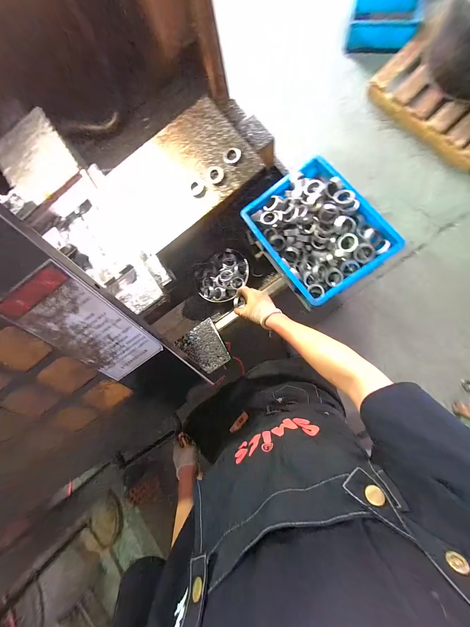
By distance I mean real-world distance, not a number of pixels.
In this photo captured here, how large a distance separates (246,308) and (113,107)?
0.918 metres

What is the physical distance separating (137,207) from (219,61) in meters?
0.533

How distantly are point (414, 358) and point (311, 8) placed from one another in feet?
7.501

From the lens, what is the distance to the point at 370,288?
4.198 ft

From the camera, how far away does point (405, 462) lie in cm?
23.2

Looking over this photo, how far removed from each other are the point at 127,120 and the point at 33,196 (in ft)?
1.866

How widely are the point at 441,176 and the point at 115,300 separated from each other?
69.63 inches

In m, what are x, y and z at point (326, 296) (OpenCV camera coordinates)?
(0.229, -0.042, 0.569)

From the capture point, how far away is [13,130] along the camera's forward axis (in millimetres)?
670

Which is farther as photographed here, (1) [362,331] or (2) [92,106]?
(1) [362,331]

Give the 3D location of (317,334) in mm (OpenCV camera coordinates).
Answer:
(172, 44, 471)

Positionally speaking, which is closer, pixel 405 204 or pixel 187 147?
pixel 187 147

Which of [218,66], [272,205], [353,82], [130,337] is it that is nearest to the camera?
[130,337]

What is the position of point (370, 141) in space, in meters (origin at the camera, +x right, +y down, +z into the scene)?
(0.869, -1.101, 1.456)

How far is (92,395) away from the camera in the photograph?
34.4 centimetres

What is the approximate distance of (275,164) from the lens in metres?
0.795

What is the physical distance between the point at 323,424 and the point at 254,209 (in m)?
0.543

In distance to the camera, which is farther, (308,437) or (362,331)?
(362,331)

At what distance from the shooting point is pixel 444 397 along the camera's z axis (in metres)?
1.234

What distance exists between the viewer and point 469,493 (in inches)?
7.07

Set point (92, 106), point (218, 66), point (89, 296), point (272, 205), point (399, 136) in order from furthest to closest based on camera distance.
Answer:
point (399, 136)
point (92, 106)
point (218, 66)
point (272, 205)
point (89, 296)

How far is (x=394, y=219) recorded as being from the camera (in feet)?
4.698

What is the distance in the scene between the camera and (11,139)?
66.6cm
